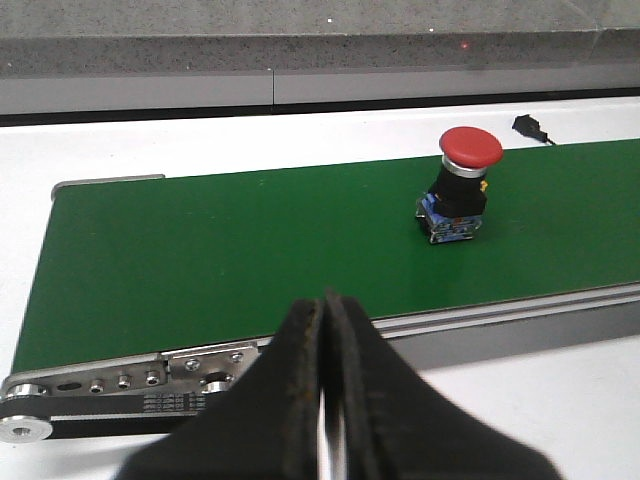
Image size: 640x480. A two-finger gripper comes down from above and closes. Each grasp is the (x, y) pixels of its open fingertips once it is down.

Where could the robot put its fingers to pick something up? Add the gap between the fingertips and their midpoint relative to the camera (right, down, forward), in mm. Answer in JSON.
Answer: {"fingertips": [[415, 167], [507, 193]], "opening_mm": 59, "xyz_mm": [89, -24, 315]}

